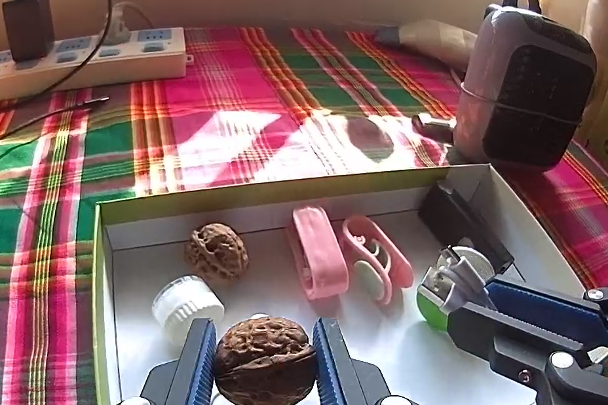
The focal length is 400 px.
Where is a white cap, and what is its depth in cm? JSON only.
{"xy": [187, 300], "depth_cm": 15.8}
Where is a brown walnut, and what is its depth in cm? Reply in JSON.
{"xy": [265, 364], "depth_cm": 10.4}
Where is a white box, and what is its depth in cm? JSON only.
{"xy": [536, 234], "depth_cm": 20.2}
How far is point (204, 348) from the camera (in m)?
0.103
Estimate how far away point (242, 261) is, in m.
0.183
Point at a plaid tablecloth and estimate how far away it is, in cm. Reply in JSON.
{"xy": [238, 136], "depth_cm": 28.3}
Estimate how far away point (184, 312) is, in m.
0.156
